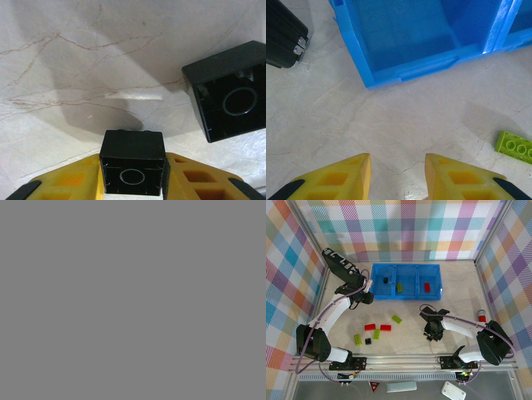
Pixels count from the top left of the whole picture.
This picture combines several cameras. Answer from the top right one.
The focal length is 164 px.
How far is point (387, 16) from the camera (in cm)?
24.6
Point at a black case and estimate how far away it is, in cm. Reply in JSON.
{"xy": [282, 45], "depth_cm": 18.9}
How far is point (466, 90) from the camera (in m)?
0.242
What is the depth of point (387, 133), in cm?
23.5
